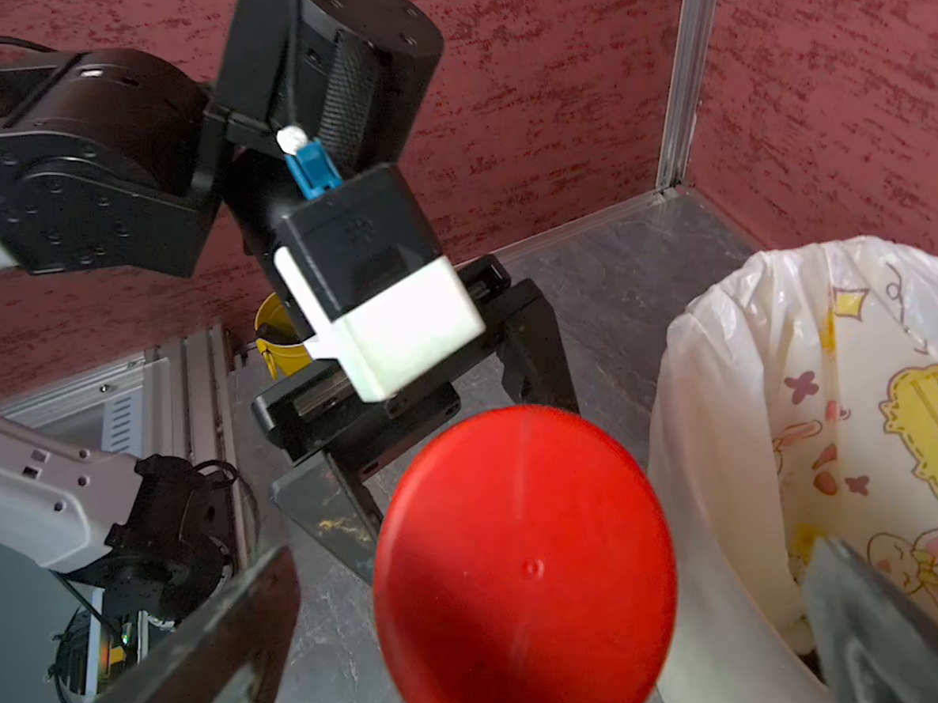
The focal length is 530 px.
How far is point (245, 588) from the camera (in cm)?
8.0
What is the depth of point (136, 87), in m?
0.206
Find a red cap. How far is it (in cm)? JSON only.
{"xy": [527, 572], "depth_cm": 10.7}
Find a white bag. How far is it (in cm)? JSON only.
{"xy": [865, 410], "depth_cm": 34.3}
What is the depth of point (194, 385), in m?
0.635
